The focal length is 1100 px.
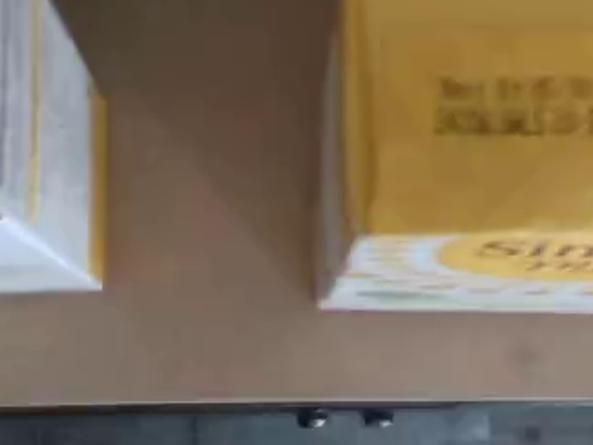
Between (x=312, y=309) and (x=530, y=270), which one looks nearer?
(x=530, y=270)

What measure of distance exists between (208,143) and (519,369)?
4.03 inches

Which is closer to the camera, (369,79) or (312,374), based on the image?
(369,79)

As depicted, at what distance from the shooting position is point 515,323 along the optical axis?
0.293m

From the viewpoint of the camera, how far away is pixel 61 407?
30.2 cm

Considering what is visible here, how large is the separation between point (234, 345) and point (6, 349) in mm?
59

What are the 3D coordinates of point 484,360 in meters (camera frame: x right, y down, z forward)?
(0.049, 0.036, 0.291)

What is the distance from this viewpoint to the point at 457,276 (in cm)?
19.9

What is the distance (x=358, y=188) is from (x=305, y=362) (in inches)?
5.23

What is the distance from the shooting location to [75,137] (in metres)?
0.248

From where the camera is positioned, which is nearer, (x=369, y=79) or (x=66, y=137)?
(x=369, y=79)

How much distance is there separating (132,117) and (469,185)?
0.516 feet

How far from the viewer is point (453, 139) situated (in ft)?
0.531

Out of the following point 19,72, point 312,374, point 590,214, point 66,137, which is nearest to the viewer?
point 590,214

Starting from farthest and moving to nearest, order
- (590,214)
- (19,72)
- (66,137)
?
1. (66,137)
2. (19,72)
3. (590,214)

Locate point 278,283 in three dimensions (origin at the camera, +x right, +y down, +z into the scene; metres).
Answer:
(-0.005, 0.016, 0.294)

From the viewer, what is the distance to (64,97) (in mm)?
235

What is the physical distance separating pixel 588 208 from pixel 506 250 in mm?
17

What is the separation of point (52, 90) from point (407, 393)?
0.412ft

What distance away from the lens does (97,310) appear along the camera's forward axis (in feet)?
0.955

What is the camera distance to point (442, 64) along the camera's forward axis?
0.163 metres

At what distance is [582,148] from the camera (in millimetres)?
163

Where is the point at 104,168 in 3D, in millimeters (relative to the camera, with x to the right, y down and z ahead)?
(-52, -14, 296)
